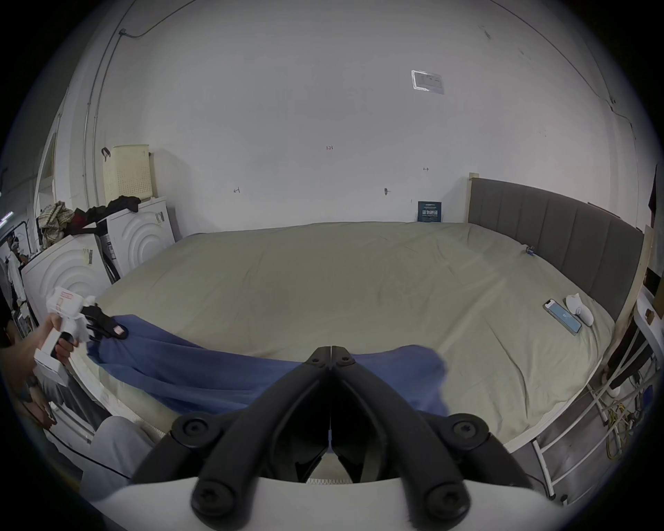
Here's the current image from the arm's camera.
The spot at pixel column 385, row 198 lies at roughly 116.7 centimetres from the camera.
Of the pair the spot at pixel column 214, row 257 and the spot at pixel column 298, row 384, the one farther out is the spot at pixel column 214, row 257.
As the crow flies, the spot at pixel column 380, row 254 to the spot at pixel column 214, row 257 is 68.6 centimetres.
Looking through the camera, the spot at pixel column 183, row 403 is about 18.1 centimetres away.
